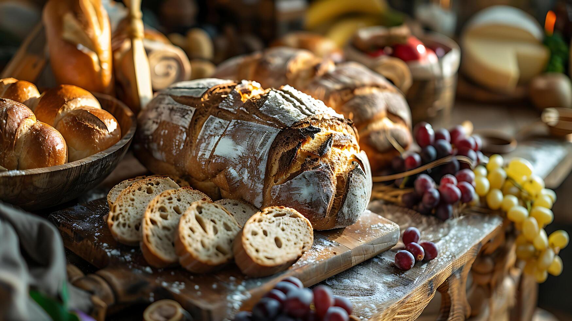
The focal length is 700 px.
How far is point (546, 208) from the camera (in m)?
0.900
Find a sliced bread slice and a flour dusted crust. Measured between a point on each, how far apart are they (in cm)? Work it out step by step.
Sliced bread slice: at (137, 179), depth: about 78.8 cm
Flour dusted crust: at (258, 147), depth: about 76.3 cm
Difference in the image plane: about 14.1 cm
Depth difference = 78.8 - 76.3 = 2.5 cm
Total distance = sqrt(difference in the image plane^2 + depth difference^2) = sqrt(14.1^2 + 2.5^2) = 14.3 cm
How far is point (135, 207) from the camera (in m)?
0.709
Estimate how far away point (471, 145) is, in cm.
96.3
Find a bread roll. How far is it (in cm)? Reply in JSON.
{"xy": [78, 120], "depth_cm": 77.4}
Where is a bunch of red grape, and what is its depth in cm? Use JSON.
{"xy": [414, 250], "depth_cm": 76.7}
